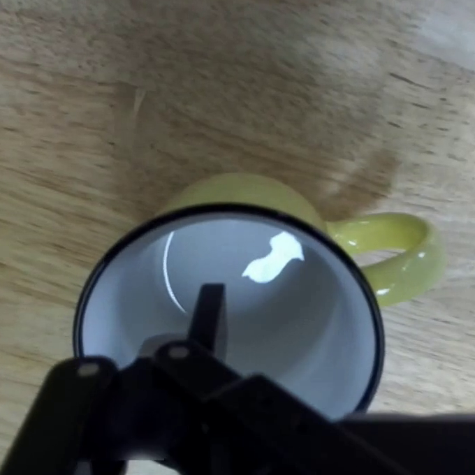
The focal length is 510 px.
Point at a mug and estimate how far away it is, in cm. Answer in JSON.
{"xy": [239, 235], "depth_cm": 23.4}
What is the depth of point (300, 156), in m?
0.226
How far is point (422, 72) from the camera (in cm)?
21.6
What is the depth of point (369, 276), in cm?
16.9
